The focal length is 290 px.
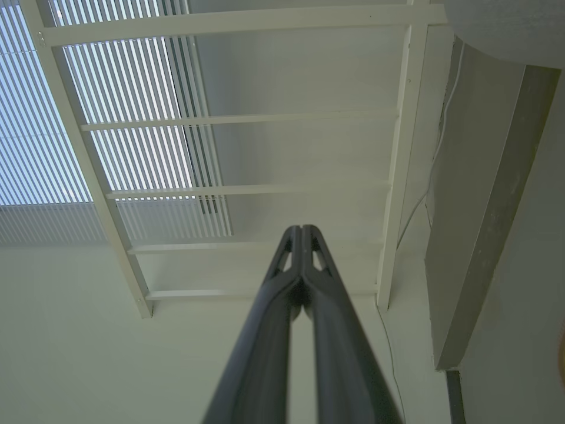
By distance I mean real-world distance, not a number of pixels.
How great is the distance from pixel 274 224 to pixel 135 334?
649mm

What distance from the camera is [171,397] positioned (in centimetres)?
96.0

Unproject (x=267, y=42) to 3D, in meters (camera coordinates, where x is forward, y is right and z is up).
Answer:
(0.865, -0.045, 0.515)

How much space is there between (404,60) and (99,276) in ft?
4.22

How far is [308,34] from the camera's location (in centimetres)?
84.5

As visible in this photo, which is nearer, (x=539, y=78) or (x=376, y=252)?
(x=539, y=78)

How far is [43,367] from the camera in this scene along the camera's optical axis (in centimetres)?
103.5

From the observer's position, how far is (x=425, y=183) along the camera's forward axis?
3.232ft

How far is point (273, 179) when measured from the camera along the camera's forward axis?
3.515 ft

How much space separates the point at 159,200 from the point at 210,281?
14.41 inches

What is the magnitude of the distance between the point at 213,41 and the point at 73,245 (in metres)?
1.00

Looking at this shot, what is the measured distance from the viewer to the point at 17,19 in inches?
33.93

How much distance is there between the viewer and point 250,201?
1.09 meters

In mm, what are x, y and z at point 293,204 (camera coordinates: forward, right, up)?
(1089, 43, 27)

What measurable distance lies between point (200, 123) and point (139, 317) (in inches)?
30.40

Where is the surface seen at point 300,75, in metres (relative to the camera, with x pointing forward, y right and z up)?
(0.902, 0.058, 0.433)

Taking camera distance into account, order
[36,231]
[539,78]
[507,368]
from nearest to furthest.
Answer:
1. [539,78]
2. [507,368]
3. [36,231]

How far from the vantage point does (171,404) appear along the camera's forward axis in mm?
952

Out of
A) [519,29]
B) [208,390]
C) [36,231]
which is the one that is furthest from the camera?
[36,231]

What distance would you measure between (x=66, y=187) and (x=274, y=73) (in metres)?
0.94

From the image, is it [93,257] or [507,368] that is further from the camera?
[93,257]

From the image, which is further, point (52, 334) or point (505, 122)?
point (52, 334)

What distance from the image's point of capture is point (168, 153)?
34.75 inches
